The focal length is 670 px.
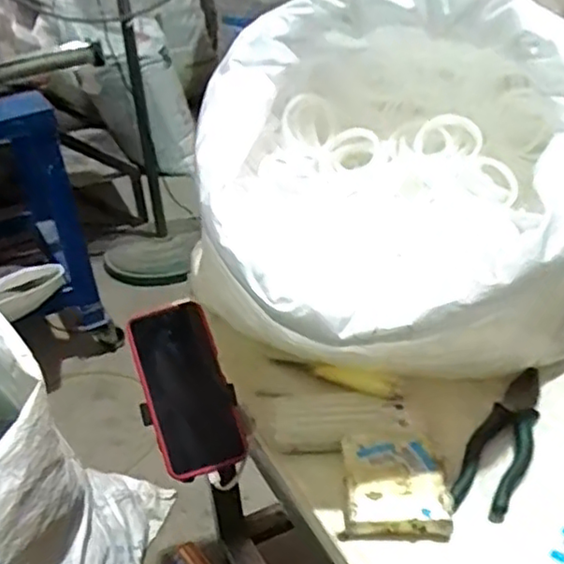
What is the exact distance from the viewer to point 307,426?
0.643 metres

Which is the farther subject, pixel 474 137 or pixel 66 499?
pixel 66 499

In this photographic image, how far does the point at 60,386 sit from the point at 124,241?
30.16 inches

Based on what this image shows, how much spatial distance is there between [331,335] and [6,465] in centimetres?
40.0

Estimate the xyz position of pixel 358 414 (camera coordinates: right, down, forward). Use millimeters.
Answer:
(73, 129, 648)

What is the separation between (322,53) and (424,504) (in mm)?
473

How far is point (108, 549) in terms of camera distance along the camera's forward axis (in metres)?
0.988

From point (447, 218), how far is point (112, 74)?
5.499ft

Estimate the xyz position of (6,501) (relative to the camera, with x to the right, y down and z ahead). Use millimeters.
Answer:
(-289, 230, 665)

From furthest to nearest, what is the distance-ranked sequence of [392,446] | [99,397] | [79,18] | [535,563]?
[79,18] → [99,397] → [392,446] → [535,563]

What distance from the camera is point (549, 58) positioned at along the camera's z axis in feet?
2.029

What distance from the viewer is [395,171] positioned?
0.724 meters

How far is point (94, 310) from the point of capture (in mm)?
1803

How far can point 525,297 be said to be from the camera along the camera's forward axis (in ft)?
1.763

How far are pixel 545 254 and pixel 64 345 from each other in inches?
63.04

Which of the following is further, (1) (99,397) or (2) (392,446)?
(1) (99,397)

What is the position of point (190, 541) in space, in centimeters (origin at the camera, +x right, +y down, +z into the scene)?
(-17.8, 50.5, 126.1)

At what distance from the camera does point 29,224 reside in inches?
85.93

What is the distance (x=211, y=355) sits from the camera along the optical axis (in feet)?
2.148

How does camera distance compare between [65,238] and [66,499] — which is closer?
[66,499]

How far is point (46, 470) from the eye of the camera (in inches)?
28.97

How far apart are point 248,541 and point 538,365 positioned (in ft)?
1.956

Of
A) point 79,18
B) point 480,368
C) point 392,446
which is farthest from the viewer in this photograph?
point 79,18
